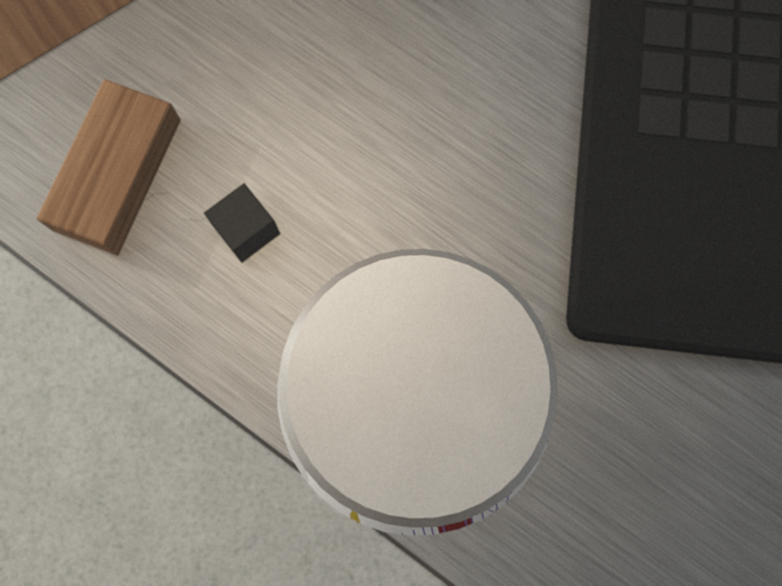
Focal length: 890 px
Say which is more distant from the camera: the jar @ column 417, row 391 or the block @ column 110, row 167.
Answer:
the block
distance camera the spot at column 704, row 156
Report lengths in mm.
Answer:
approx. 349 millimetres
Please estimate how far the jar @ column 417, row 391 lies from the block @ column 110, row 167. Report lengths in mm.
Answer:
approx. 202 millimetres
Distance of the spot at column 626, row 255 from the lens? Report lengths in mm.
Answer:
approx. 341 millimetres
